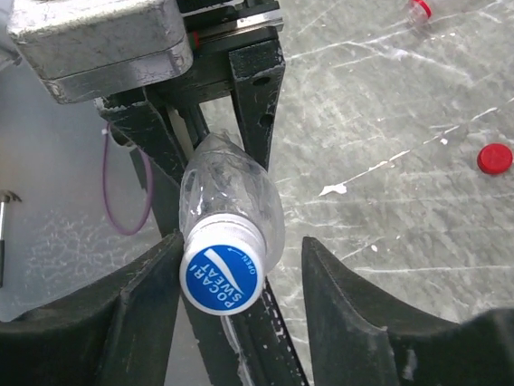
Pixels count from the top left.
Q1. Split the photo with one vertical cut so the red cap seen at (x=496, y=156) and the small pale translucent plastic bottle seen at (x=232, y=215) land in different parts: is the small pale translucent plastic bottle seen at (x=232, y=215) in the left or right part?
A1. left

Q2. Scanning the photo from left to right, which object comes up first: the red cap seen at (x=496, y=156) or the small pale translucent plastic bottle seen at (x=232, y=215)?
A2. the small pale translucent plastic bottle

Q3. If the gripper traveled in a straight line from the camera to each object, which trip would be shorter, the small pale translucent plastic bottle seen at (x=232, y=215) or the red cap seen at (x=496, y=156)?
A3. the small pale translucent plastic bottle

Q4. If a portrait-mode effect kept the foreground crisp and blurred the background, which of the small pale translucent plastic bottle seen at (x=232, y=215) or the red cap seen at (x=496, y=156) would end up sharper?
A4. the small pale translucent plastic bottle

